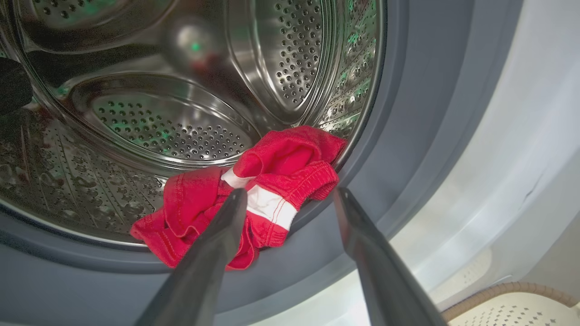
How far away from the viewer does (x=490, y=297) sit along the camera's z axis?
0.250 m

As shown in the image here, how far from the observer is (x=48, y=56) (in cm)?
28.4

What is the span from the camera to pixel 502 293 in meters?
0.251

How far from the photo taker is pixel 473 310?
25.8 cm

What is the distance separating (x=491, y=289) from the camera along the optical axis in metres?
0.255

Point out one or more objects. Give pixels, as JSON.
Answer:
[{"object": "perforated steel drum", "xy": [181, 131]}]

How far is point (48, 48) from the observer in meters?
0.284
